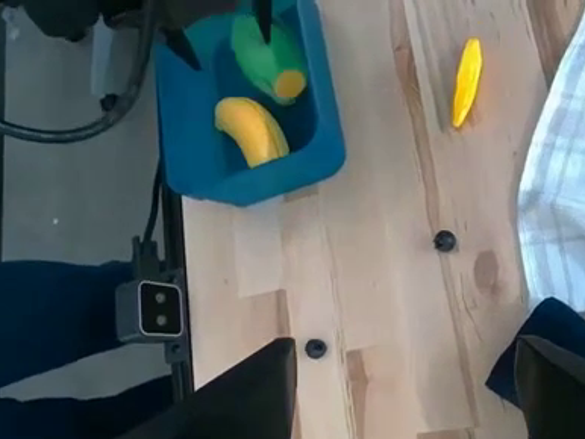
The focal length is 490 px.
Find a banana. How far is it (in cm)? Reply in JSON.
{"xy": [246, 121], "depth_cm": 38.3}
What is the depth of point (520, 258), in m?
0.330
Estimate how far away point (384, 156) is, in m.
0.377
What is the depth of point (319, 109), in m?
0.327
